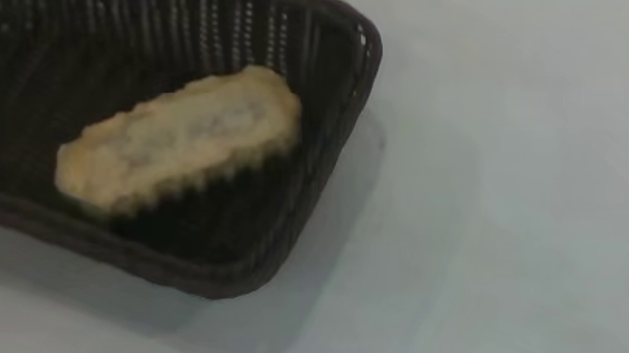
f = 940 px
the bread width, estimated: 0.061 m
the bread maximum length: 0.146 m
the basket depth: 0.528 m
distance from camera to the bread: 0.536 m
